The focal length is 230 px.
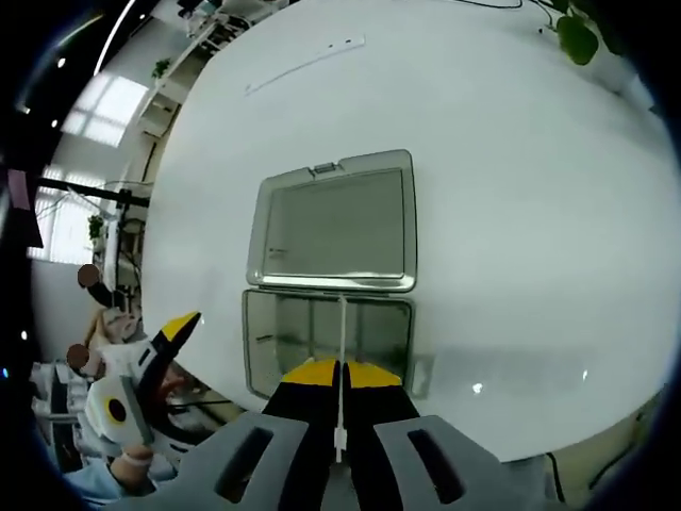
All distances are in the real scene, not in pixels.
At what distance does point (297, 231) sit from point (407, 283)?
0.113 metres

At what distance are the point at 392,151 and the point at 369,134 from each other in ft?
0.211

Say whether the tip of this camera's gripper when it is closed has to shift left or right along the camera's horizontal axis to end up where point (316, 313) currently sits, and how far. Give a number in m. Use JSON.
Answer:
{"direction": "left", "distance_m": 0.029}

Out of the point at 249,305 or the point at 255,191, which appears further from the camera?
the point at 255,191

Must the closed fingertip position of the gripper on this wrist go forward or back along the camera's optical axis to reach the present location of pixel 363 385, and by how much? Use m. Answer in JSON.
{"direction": "back", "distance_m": 0.041}

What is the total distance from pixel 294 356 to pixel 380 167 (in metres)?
0.209

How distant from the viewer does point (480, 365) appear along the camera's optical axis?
0.152 meters

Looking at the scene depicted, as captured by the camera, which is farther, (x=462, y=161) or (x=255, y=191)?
(x=255, y=191)

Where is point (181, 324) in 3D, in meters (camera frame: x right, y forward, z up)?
(-0.162, 0.179, -0.064)

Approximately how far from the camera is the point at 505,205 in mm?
153

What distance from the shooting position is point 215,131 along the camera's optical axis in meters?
0.366

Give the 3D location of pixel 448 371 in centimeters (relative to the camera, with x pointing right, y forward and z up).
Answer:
(9.3, 16.3, -9.6)

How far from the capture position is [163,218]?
440mm

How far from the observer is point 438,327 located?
0.172 metres

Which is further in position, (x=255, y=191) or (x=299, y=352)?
(x=255, y=191)

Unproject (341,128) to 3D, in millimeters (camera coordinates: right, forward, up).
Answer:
(0, 230, 154)

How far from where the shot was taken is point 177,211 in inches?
15.65

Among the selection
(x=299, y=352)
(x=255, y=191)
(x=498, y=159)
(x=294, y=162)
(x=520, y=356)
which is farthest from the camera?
(x=255, y=191)

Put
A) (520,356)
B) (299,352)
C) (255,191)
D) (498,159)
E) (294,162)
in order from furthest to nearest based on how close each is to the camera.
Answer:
(255,191), (294,162), (299,352), (498,159), (520,356)

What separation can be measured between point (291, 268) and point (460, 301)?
153mm

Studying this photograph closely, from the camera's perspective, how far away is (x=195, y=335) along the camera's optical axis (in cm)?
32.7

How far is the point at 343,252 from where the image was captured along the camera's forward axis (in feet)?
0.612

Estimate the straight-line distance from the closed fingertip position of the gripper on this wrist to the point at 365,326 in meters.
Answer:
0.075

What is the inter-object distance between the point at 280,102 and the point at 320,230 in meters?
0.251

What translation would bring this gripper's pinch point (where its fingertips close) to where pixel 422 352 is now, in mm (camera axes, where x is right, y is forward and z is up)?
(67, 50, -19)

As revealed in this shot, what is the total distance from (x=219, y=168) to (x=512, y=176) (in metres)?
0.419

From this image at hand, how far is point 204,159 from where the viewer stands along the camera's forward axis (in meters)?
0.366
